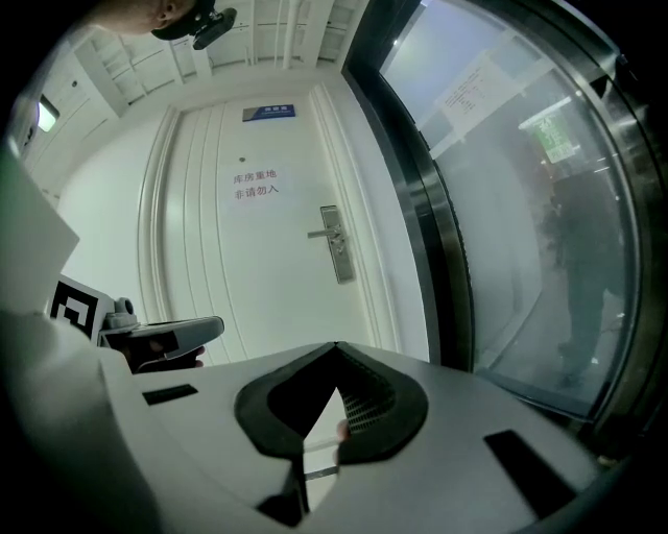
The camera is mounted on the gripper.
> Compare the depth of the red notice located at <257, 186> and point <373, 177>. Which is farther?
point <373, 177>
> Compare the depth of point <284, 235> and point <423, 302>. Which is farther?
point <423, 302>
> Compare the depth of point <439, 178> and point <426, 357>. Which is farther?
point <426, 357>
